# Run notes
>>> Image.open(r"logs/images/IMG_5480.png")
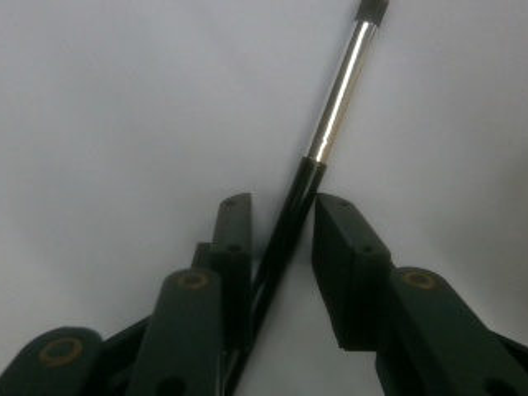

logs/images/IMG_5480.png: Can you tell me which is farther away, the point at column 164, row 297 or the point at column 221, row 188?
the point at column 221, row 188
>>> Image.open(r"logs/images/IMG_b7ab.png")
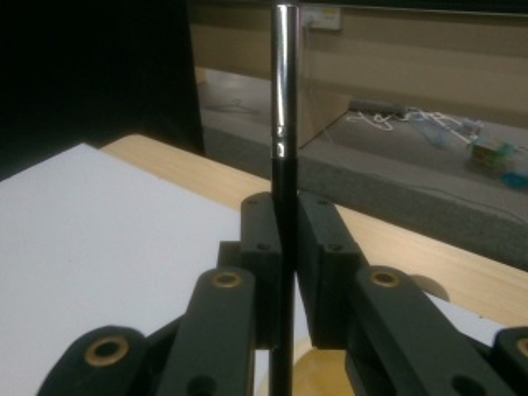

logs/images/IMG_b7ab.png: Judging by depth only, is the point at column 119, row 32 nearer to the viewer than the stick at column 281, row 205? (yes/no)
no
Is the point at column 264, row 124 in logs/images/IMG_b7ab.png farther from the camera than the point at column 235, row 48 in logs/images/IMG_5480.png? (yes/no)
yes
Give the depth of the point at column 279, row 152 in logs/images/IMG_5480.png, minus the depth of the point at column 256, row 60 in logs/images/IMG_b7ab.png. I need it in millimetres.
-1705 millimeters
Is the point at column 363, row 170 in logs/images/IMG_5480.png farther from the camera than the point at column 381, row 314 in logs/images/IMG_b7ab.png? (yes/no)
yes
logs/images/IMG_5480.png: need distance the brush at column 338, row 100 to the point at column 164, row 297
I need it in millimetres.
approx. 79 millimeters
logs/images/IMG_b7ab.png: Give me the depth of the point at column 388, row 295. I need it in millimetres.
approx. 66 millimeters
